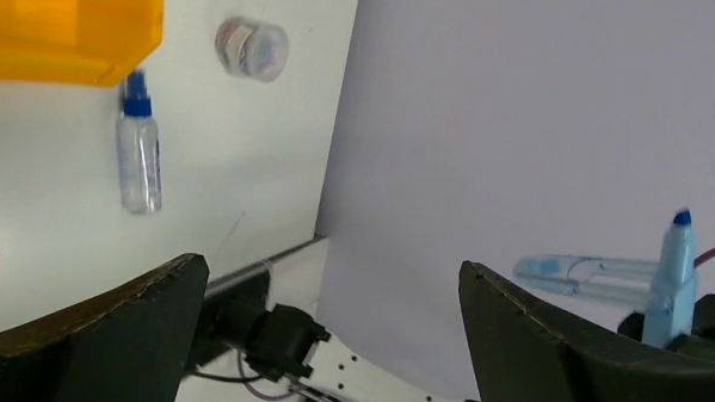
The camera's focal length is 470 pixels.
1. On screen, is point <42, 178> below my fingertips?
No.
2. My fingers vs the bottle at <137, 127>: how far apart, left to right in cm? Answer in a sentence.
In the left-right direction, the bottle at <137, 127> is displaced from the claw by 17.6cm left.
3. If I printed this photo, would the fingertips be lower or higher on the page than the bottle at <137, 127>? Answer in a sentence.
The fingertips are lower in the photo.
